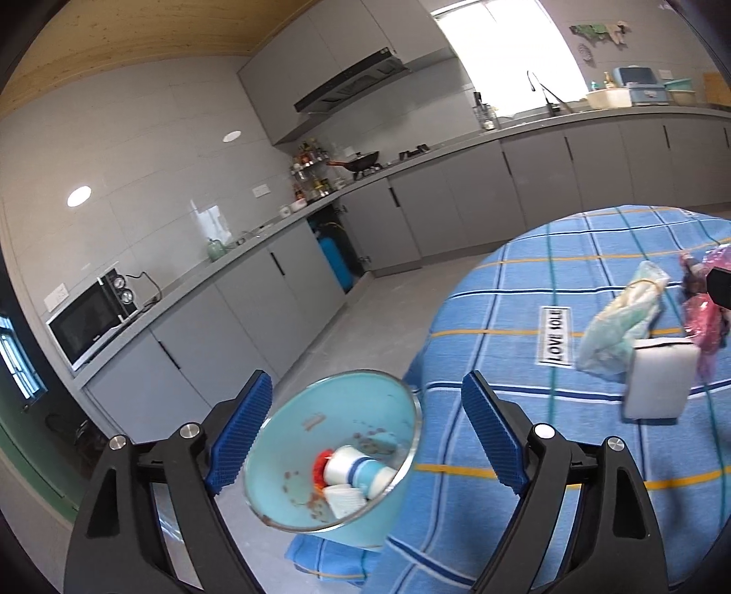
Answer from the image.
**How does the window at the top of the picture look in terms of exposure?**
Overexposed, washed out to white

**Distance of pixel column 251, row 468 from camera < 0.15m?**
Nope.

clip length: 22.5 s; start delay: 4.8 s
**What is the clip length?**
22.5 s

**Could you work out the distance between the point located at column 361, row 471 and the grey floor located at column 366, row 315? No need to be exact.**
1.6m.

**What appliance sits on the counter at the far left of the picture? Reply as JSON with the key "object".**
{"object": "microwave"}

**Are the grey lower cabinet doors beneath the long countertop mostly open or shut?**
The lower cabinet doors are mostly shut.

